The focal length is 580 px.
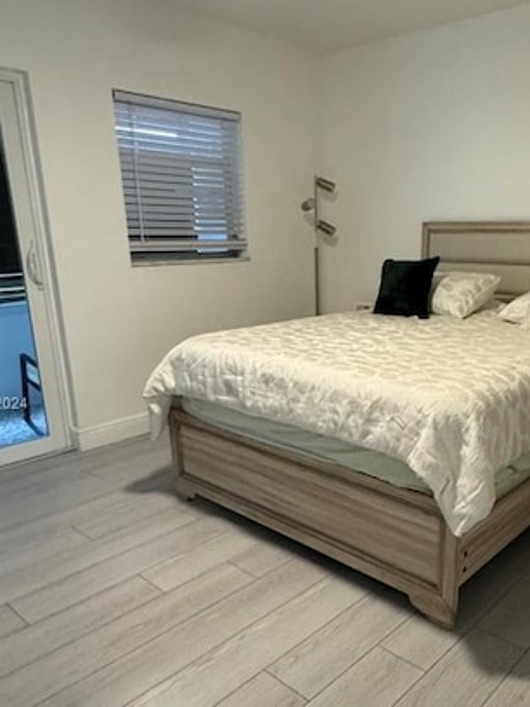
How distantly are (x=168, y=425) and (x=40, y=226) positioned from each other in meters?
1.41

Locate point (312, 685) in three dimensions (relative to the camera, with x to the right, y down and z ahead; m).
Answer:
(0.14, 0.97, 1.60)

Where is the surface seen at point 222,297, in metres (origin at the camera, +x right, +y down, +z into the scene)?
(-0.25, -0.37, 4.26)

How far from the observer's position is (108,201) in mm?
3666

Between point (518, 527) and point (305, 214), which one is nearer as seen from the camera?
point (518, 527)

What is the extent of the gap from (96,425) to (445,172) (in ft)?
9.13

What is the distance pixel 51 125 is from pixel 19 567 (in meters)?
2.28

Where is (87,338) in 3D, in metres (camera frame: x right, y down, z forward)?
(-1.00, -0.06, 3.67)

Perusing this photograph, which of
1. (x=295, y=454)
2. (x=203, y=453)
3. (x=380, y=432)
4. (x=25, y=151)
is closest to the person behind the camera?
(x=380, y=432)

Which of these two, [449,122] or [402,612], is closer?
[402,612]

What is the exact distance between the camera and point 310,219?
4726 mm

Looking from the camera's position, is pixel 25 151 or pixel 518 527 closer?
pixel 518 527

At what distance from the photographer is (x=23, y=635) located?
198cm

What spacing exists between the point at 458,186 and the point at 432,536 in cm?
275

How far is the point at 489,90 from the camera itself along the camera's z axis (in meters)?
3.56

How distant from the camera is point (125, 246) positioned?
3.76 meters

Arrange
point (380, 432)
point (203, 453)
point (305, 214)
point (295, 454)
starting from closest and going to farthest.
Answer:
point (380, 432) → point (295, 454) → point (203, 453) → point (305, 214)

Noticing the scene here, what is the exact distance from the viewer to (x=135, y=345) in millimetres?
3877

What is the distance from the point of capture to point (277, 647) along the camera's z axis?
70.0 inches

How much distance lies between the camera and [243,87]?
164 inches

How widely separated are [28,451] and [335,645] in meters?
2.40

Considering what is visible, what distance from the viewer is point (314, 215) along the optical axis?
4.75 metres

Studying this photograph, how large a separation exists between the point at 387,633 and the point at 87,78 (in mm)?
3226
